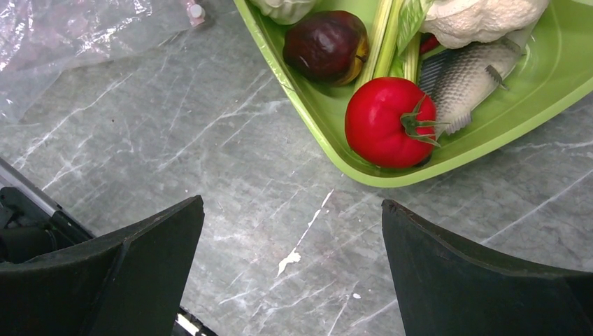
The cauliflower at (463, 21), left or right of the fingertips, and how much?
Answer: 13.2 centimeters to the right
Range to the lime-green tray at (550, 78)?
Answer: Approximately 29.4 centimeters
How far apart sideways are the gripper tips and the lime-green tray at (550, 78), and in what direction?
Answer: 24.9 centimeters to the right
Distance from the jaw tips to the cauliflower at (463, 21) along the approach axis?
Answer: Approximately 15.7 centimeters
